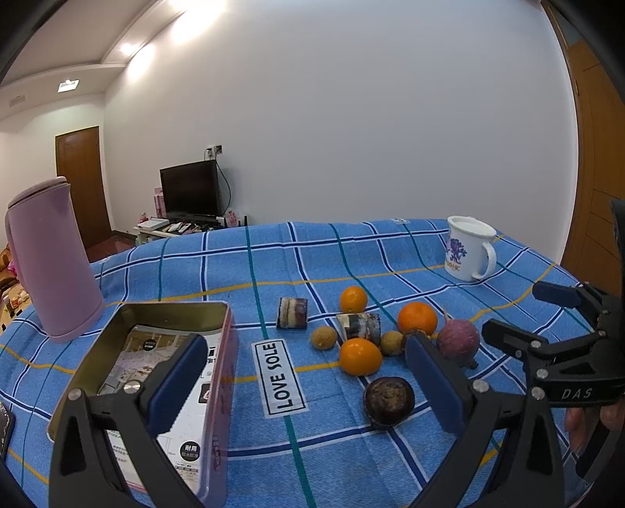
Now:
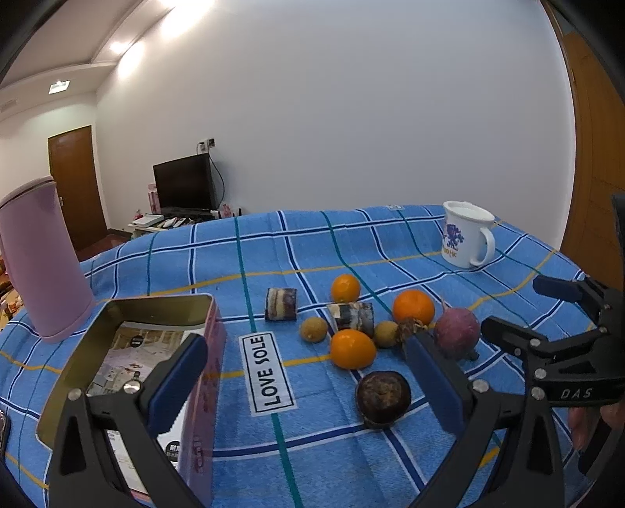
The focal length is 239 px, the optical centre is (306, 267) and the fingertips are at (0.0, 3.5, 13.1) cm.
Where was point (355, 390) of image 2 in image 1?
[363, 394]
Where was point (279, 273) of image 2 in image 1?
[290, 283]
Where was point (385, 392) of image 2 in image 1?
[391, 396]
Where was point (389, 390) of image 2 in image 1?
[395, 394]
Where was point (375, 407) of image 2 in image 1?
[381, 410]
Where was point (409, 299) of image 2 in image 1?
[414, 310]
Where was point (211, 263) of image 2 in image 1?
[223, 270]
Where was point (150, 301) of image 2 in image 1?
[164, 306]
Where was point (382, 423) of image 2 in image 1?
[388, 425]
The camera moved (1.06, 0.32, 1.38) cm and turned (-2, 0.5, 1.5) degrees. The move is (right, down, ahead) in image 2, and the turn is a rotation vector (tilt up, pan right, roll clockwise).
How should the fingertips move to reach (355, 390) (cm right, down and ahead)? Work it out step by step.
Same point in image 1: (363, 394)
Lens distortion: too large to triangulate
Depth by eye: about 16.0 cm
Right of the camera: about 3.7 cm
Down from the camera: about 9.2 cm
From the fingertips = (right, down, depth) - fingertips = (3.7, 9.2, 16.0) - (0.0, 3.5, 13.1) = (3.7, 5.7, 2.9) cm
Between the fingers? no
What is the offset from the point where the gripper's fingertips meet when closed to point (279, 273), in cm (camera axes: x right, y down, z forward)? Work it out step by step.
Same point in image 1: (290, 283)
Lens distortion: small
Corrected for the turn = (290, 283) rotated by (2, -0.5, -1.5) degrees = (288, 275)
Parallax in x = 288 - 279 = 9 px, too small to triangulate
Depth by eye: about 33.8 cm
Right of the camera = (x - centre x) * depth / focal length = (279 - 306) * 33.8 / 239 = -3.8 cm
Down from the camera = (y - centre y) * depth / focal length = (273 - 267) * 33.8 / 239 = 0.8 cm
From the fingertips = (right, down, depth) - fingertips = (-3.8, 0.8, 33.8) - (0.0, 3.5, 13.1) = (-3.8, -2.7, 20.7) cm
Between the fingers? no
